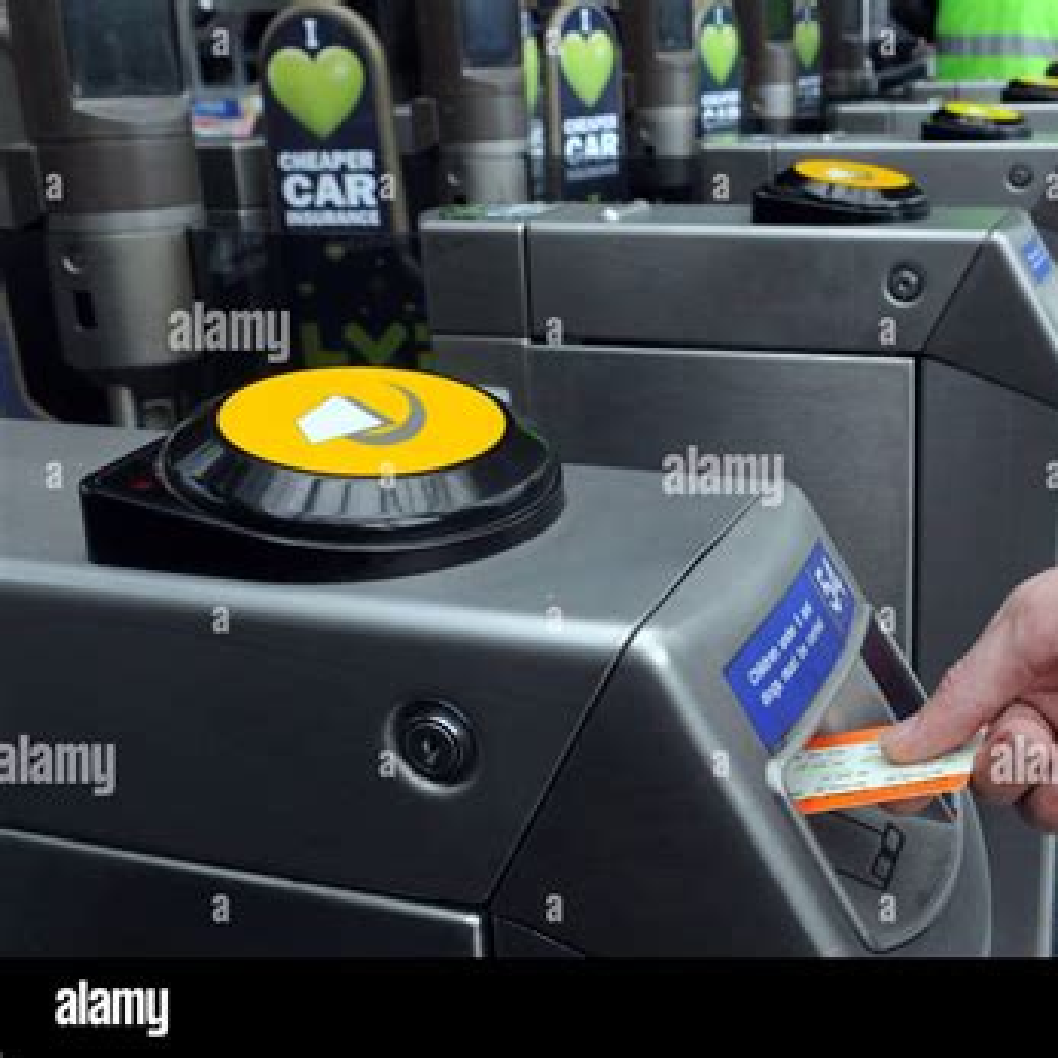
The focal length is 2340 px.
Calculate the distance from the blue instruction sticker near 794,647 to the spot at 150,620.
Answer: approximately 0.225 metres
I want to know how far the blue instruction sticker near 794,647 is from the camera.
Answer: approximately 0.839 metres
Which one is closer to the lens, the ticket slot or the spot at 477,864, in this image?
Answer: the spot at 477,864
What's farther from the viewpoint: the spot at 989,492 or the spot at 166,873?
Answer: the spot at 989,492
